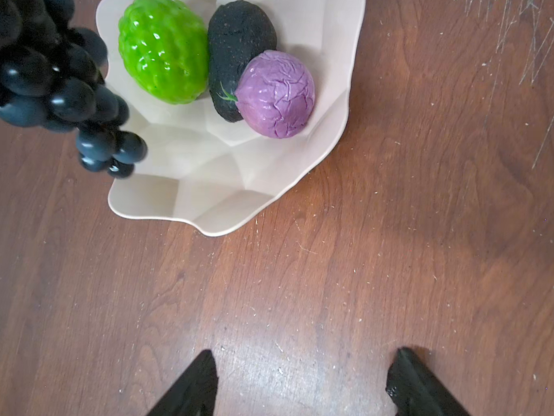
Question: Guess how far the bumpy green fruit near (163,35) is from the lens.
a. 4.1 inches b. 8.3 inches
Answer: b

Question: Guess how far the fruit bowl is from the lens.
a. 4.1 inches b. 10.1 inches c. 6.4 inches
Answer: b

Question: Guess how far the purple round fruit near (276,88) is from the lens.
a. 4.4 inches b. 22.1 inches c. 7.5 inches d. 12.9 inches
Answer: c

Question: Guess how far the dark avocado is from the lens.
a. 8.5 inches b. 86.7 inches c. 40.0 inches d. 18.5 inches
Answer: a

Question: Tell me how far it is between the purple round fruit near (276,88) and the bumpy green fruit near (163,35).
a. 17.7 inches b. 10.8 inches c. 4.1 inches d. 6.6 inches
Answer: c

